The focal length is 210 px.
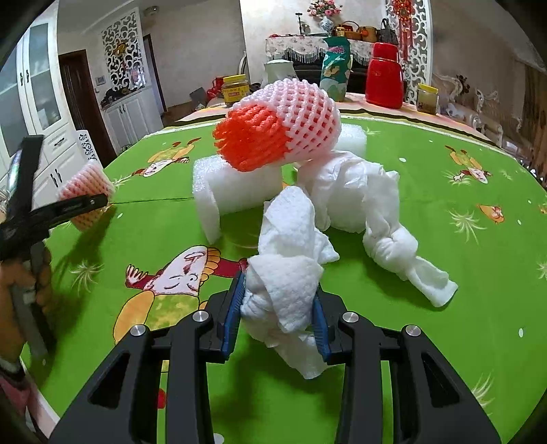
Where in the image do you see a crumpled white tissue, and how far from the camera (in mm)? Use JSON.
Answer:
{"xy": [287, 270], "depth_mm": 94}

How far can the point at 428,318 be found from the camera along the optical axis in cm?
11.4

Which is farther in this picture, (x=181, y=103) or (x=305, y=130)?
(x=181, y=103)

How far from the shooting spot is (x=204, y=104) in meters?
3.241

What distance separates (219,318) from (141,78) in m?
3.530

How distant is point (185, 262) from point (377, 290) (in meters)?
0.160

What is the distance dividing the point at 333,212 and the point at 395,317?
0.297 ft

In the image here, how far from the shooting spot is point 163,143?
426mm

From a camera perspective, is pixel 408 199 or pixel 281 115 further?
pixel 408 199

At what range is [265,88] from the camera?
0.459ft

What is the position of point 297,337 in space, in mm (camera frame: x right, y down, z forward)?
(11, 53, 90)

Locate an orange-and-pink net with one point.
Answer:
(277, 126)

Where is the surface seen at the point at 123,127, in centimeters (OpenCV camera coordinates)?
(-228.1, -147.0, 230.7)

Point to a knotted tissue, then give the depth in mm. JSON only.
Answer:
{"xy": [369, 208], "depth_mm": 138}

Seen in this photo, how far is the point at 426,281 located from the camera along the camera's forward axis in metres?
0.122

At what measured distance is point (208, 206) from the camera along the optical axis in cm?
16.0

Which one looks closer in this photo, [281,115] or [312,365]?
[312,365]

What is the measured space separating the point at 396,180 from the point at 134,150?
0.565 metres

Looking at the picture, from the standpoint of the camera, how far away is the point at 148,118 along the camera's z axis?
2.348m

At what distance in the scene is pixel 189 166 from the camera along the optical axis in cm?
31.0
